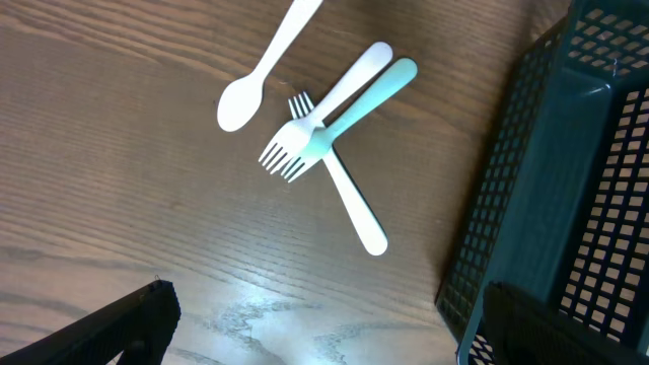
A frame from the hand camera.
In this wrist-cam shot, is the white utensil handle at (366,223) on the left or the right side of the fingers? right
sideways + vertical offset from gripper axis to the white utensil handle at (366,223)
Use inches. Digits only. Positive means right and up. (1.5, -3.8)
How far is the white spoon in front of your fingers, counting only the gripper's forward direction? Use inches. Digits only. 8.9
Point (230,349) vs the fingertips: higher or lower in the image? lower
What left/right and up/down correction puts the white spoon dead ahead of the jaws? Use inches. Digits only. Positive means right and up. (-3.1, 0.3)
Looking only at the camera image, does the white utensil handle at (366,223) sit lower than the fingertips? no
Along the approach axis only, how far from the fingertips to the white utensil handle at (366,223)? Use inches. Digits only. 7.4
